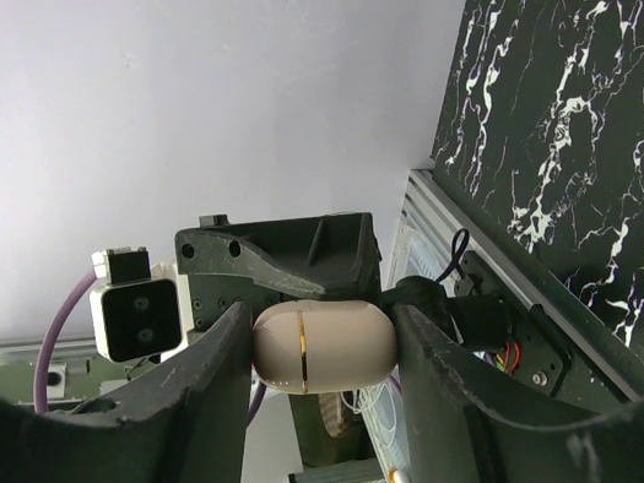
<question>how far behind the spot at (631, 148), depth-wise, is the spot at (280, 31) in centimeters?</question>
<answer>roughly 24.1 cm</answer>
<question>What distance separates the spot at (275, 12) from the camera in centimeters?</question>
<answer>roughly 59.8 cm</answer>
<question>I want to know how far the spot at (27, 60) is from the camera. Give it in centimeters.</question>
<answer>roughly 57.3 cm</answer>
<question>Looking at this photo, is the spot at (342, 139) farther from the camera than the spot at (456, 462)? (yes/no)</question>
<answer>yes</answer>
